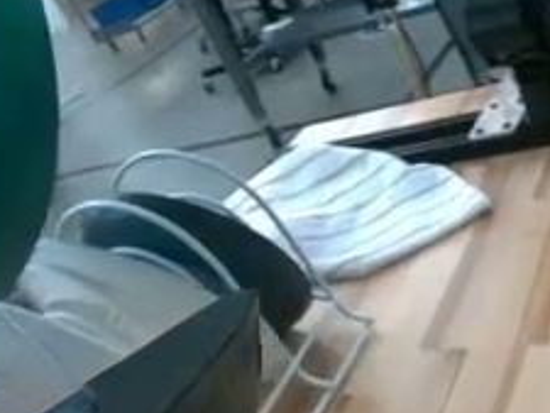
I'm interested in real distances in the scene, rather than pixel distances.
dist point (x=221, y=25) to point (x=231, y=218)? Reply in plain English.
Approximately 3.29 metres.
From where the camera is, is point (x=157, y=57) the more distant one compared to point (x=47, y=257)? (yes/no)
Yes
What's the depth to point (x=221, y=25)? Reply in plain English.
Depth: 3.75 metres.
